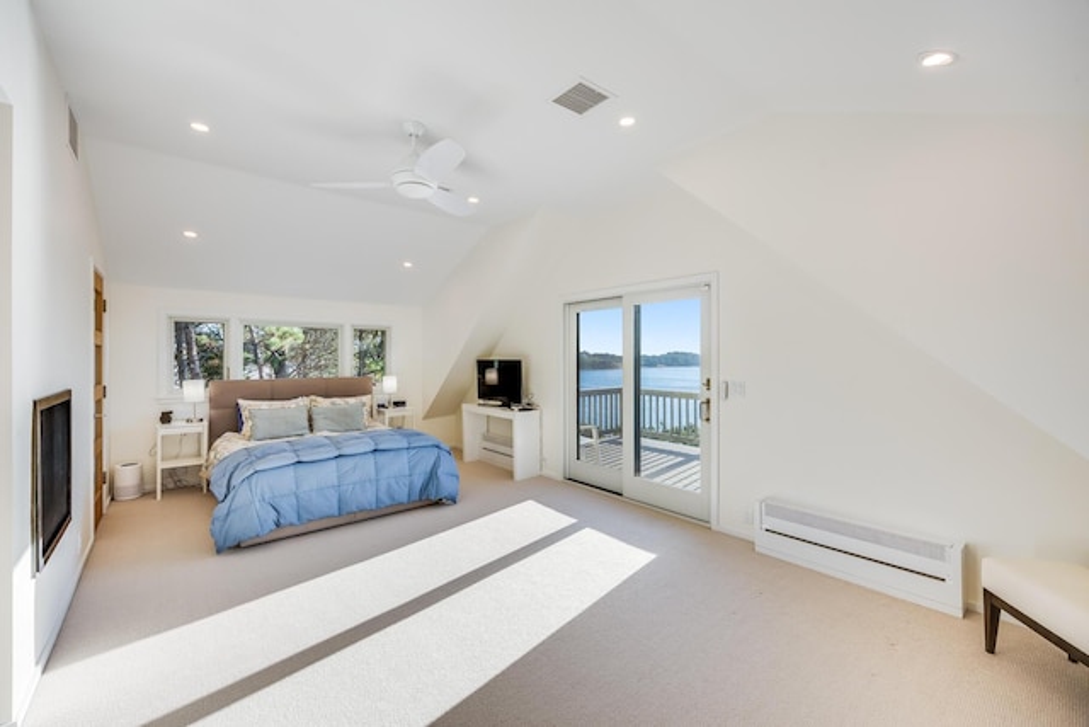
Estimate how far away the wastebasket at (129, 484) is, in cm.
448.8
